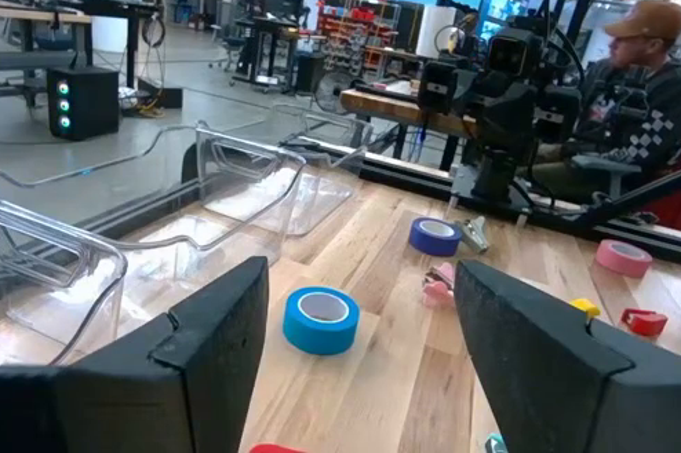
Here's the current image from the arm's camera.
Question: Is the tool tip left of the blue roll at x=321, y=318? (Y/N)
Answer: N

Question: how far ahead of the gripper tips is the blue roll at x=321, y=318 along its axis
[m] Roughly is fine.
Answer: 0.22 m

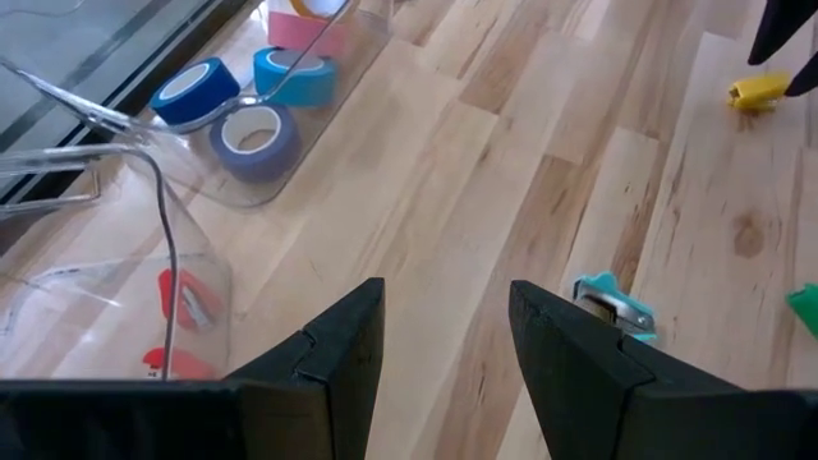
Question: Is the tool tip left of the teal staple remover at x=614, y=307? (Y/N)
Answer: Y

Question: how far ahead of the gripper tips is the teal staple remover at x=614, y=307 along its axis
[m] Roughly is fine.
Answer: 0.13 m

